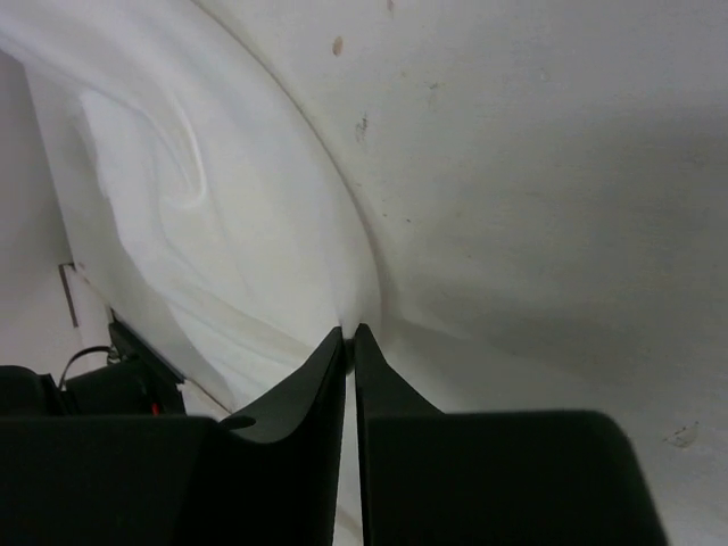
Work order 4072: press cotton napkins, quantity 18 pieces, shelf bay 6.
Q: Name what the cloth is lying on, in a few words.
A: a pale, stained flat surface
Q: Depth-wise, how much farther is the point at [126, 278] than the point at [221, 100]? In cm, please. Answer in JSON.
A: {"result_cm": 21.1}
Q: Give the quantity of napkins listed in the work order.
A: 18 pieces
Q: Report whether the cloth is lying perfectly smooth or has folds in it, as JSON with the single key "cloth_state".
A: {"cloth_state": "has folds"}
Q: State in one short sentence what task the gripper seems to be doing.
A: The gripper seems to be grasping or handling a white cloth, perhaps to fold or move it.
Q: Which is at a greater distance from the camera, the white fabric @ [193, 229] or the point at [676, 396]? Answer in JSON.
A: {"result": "white fabric @ [193, 229]"}
